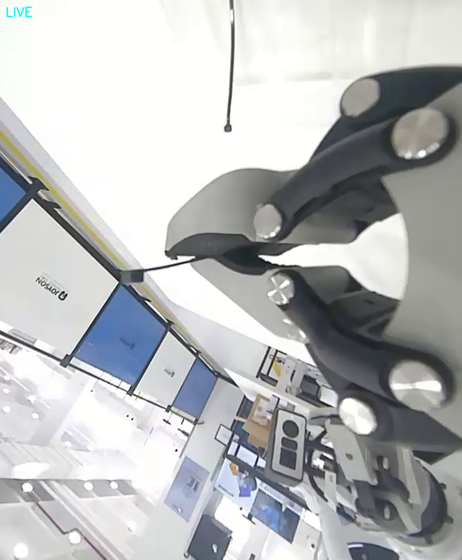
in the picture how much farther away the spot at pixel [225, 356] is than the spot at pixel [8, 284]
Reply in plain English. The range offset of the spot at pixel [225, 356] beyond the spot at pixel [8, 284] is 2.27 m.
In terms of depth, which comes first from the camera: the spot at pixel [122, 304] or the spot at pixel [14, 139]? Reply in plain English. The spot at pixel [122, 304] and the spot at pixel [14, 139] differ in depth, and the closer of them is the spot at pixel [14, 139].
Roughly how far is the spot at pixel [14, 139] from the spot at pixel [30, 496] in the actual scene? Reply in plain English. A string stretched from the spot at pixel [14, 139] to the spot at pixel [30, 496] would measure 7.16 m.
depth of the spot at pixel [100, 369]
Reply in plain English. The spot at pixel [100, 369] lies at roughly 3.51 m from the camera.
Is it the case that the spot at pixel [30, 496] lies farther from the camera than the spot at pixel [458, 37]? yes
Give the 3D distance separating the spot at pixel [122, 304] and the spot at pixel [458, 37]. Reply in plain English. The segment joining the spot at pixel [122, 304] and the spot at pixel [458, 37] has a length of 3.68 m.
